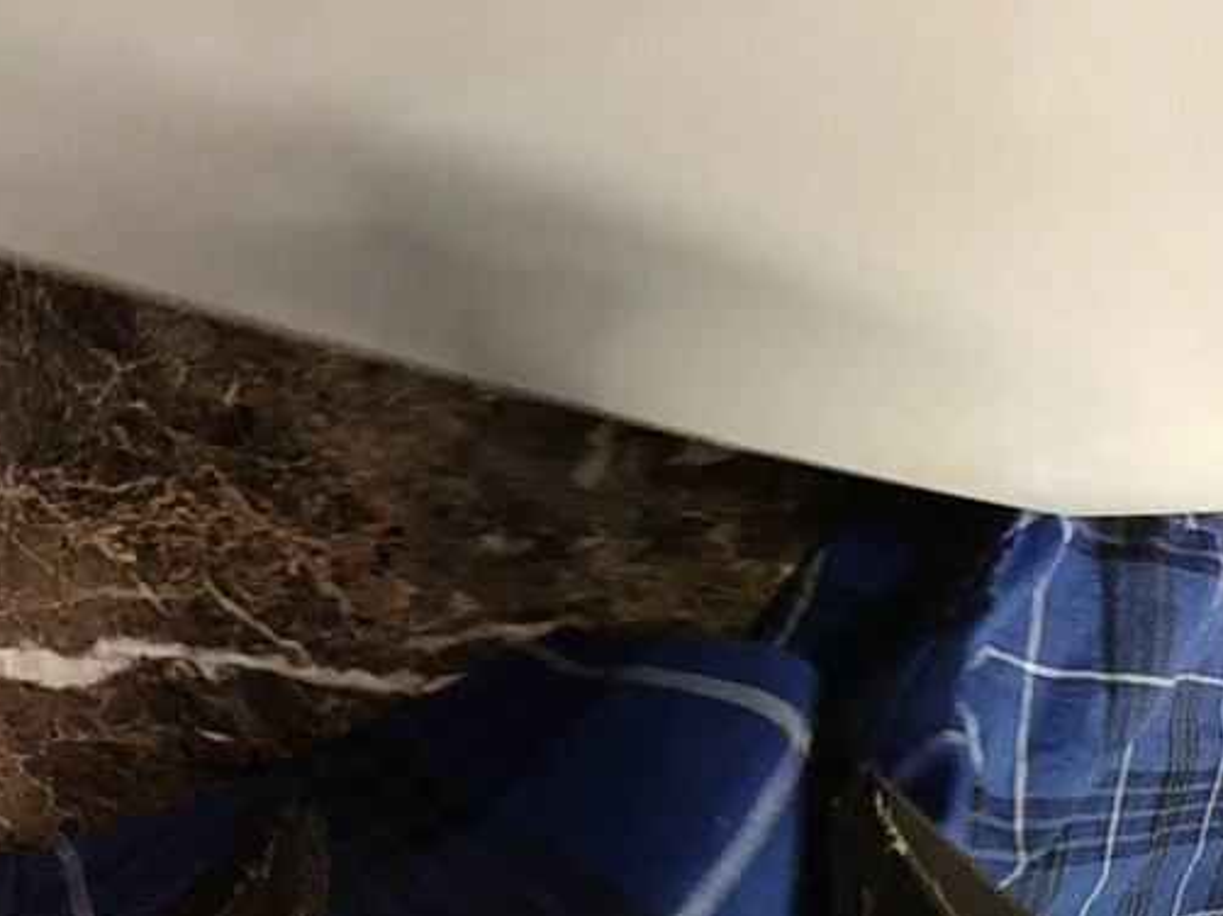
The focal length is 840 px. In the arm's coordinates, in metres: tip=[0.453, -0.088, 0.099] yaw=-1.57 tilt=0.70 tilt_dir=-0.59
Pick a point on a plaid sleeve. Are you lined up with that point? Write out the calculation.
Plaid sleeve: at (610, 753)
Spot straight below the gripper: (431, 716)
Gap right in the picture ≈ 0.020 m
Gap up in the picture ≈ -0.001 m
Picture right, in the arm's axes = (cos(yaw), sin(yaw)) = (cos(-1.57), sin(-1.57)) = (0.001, -1.000)
Picture up, in the arm's axes = (-sin(yaw), cos(yaw)) = (1.000, 0.001)
Move = gap right × picture right + gap up × picture up = 0.020 × (0.001, -1.000) + (-0.001) × (1.000, 0.001) = (-0.001, -0.020) m
New position = tip + move = (0.453, -0.088) + (-0.001, -0.020) = (0.452, -0.108) m
Length of the move = √((-0.001)² + (-0.020)²) = 0.02002 m
Lined up (within 0.02 m)? 0.02002 ≥ 0.02, so no
